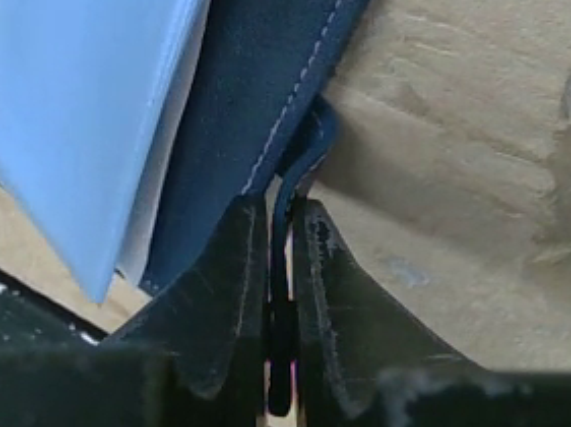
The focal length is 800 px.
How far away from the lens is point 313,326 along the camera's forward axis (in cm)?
8.8

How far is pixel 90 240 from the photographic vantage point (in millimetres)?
162

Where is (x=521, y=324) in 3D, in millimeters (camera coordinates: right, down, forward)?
(46, 21, 158)

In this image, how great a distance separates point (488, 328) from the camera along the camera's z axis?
0.533 feet

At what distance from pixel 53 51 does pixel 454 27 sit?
0.074 metres

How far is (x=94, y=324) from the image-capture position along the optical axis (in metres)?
0.225

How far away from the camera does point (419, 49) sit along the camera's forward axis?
0.134m

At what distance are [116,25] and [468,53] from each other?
59 mm

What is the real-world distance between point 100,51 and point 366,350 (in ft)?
0.270

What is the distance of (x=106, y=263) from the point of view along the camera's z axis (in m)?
0.162

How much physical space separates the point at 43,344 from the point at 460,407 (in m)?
0.220

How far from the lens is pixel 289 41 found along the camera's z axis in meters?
0.137

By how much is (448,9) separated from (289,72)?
30 millimetres

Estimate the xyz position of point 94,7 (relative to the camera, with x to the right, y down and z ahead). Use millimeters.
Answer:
(-33, -36, 135)

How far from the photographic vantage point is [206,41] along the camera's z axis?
0.144m

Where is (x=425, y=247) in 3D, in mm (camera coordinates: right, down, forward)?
(27, 6, 158)

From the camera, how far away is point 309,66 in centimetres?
13.9
